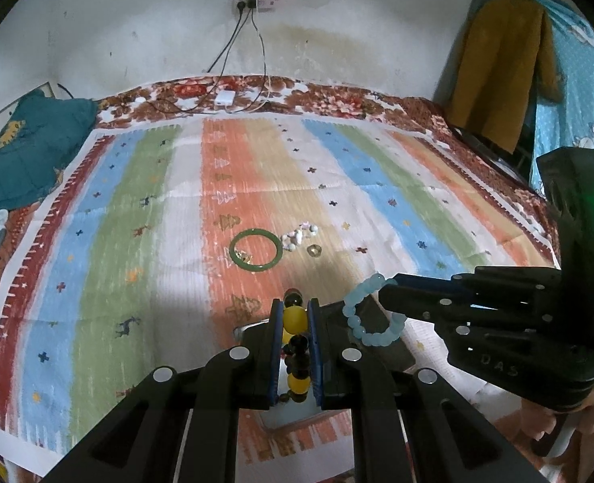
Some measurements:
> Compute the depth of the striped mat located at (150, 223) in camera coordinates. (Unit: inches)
13.5 inches.
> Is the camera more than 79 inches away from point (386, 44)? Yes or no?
No.
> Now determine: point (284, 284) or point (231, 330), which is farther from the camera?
Point (284, 284).
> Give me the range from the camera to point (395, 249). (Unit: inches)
15.1 inches.
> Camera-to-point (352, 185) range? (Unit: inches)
19.9 inches.
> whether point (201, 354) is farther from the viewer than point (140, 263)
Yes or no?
No.
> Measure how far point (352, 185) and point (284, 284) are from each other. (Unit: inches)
11.5 inches.
